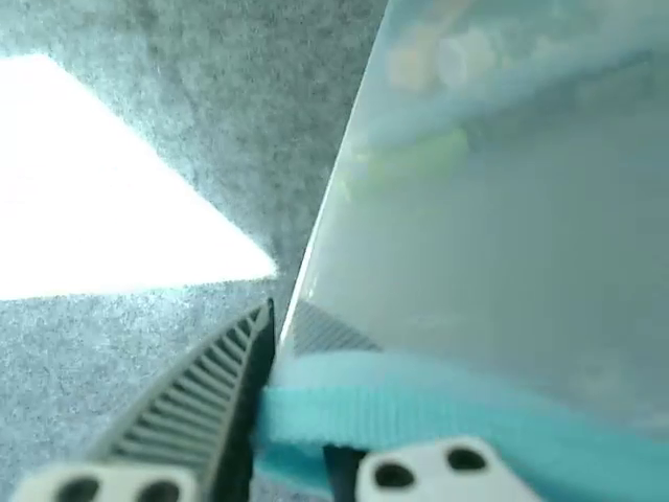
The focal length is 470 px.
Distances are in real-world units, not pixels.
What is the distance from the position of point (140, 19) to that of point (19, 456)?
10.07 inches

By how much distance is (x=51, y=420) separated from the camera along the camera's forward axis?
0.271 meters

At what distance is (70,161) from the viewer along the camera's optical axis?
0.235 metres

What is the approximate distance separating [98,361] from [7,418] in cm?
7.4

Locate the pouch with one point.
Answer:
(491,241)

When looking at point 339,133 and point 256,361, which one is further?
point 339,133

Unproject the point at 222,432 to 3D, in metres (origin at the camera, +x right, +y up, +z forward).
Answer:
(-0.023, -0.036, 0.095)

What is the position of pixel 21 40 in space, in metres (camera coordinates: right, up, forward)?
(-0.149, 0.102, 0.224)

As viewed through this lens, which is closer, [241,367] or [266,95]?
[241,367]

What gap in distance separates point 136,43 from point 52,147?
67 mm

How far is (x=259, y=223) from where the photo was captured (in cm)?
23.1

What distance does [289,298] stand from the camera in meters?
0.239

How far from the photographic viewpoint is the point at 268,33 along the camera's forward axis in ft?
0.692

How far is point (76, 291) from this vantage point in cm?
25.1

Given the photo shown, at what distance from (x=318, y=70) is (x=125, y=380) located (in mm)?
191

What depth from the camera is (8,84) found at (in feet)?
0.751

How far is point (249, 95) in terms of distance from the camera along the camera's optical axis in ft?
0.715

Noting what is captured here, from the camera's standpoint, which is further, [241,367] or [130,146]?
[130,146]
